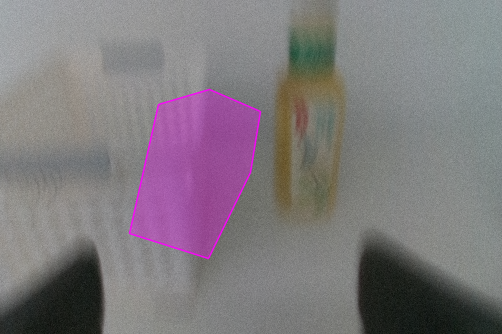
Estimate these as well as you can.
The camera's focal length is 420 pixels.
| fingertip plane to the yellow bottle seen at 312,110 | 0.266 m |
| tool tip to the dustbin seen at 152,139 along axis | 0.412 m |
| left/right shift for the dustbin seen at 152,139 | left: 0.085 m |
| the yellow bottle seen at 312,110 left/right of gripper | right |
